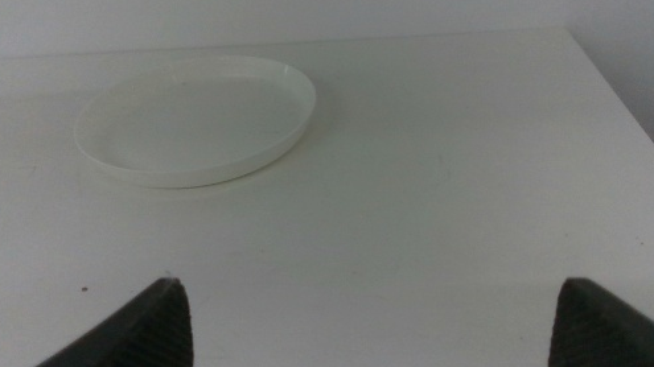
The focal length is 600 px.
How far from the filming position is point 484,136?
448mm

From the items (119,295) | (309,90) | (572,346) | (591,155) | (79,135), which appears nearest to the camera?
(572,346)

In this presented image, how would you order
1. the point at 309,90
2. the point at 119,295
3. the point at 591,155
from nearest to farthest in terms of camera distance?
the point at 119,295, the point at 591,155, the point at 309,90

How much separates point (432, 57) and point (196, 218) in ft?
0.98

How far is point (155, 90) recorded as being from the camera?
1.737ft

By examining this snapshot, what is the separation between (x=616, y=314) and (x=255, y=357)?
22.4cm

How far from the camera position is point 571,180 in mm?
397

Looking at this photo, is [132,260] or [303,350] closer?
[303,350]

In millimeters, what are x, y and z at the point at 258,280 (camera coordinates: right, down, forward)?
(-39, 55, 339)

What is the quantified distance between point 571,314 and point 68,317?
287 mm

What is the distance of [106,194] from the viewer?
41.6 cm

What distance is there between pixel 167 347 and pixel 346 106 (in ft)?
1.34

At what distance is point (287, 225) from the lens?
377 millimetres

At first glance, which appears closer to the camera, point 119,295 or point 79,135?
point 119,295

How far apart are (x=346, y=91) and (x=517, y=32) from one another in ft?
0.69

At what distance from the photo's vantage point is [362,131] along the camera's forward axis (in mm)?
464

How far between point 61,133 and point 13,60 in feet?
0.64

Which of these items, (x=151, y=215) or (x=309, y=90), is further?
(x=309, y=90)

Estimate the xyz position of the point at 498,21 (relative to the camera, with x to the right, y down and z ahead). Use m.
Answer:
(0.174, -0.164, 0.601)

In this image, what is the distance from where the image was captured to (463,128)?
1.505 feet

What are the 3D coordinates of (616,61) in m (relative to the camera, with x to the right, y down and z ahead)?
(0.303, -0.128, 0.624)

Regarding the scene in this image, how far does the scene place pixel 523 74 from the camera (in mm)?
527

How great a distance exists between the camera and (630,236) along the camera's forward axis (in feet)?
1.14
